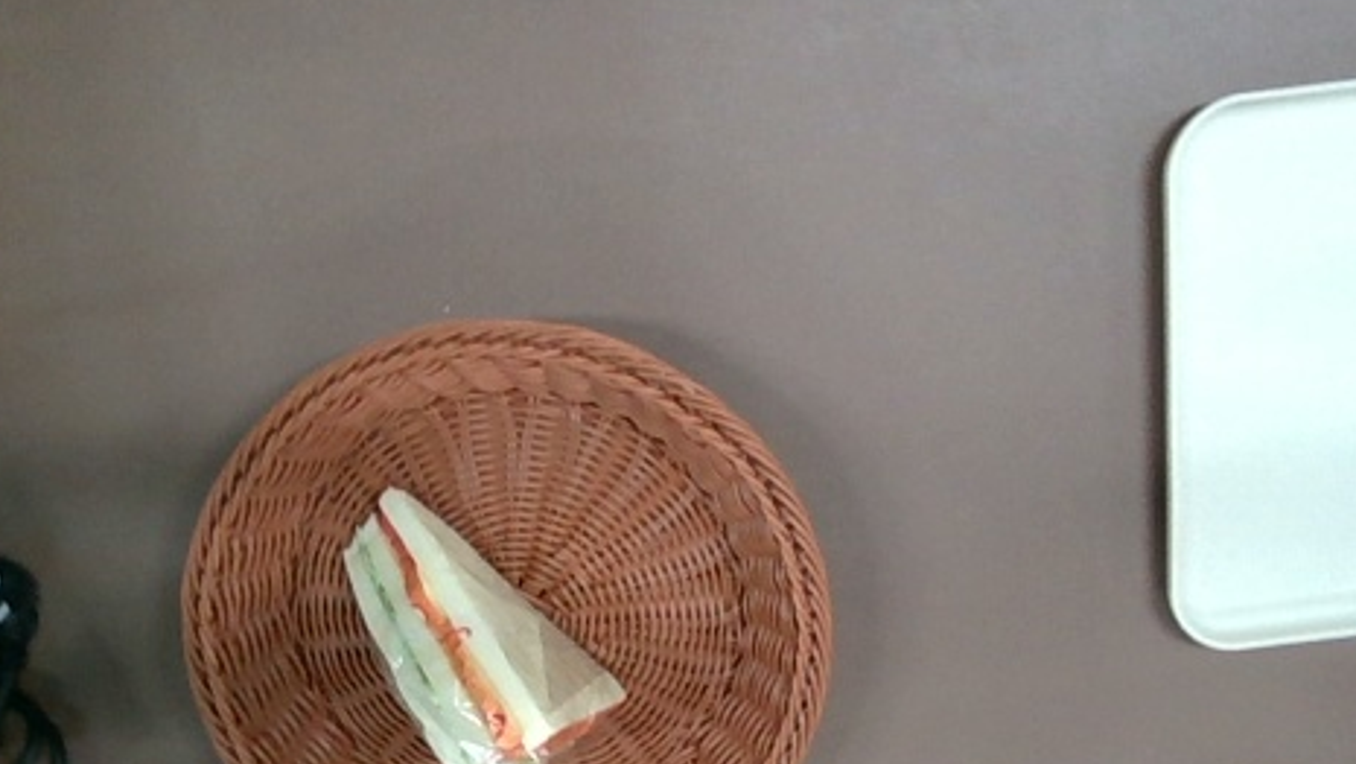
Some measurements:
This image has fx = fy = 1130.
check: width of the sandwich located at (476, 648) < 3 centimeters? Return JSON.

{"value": false}

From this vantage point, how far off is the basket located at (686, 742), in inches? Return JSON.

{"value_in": 22.4}

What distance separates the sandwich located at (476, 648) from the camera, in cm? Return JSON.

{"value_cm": 47.0}

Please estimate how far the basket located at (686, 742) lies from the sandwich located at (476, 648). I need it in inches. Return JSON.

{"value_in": 5.7}

